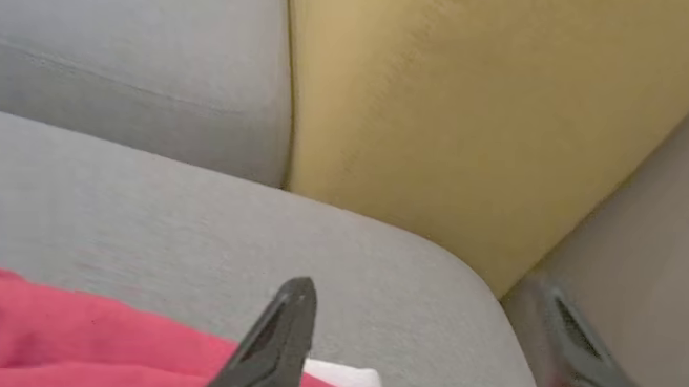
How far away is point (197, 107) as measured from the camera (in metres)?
0.48

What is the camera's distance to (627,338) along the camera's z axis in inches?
18.40

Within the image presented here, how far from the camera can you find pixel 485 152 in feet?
1.51

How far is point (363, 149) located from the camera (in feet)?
1.52

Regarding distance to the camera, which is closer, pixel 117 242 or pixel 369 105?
pixel 117 242

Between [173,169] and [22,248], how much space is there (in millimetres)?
121

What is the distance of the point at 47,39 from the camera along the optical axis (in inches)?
17.42

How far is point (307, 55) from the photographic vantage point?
561 mm

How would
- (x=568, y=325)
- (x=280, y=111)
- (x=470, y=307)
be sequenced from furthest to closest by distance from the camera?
(x=280, y=111) → (x=470, y=307) → (x=568, y=325)

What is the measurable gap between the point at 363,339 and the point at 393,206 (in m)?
0.20

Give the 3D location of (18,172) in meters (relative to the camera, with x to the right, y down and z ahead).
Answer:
(-0.175, -0.010, 0.304)

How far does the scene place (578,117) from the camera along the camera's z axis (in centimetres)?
44.5

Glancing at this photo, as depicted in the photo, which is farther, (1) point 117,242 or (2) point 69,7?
(2) point 69,7

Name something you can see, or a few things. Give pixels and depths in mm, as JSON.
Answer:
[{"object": "yellow backrest", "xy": [474, 21], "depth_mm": 385}]

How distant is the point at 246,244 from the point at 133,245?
0.218 feet

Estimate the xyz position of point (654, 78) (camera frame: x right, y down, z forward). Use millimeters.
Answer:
(266, -101, 426)

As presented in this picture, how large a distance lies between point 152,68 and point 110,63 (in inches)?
1.25

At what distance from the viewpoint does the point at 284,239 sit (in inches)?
14.13
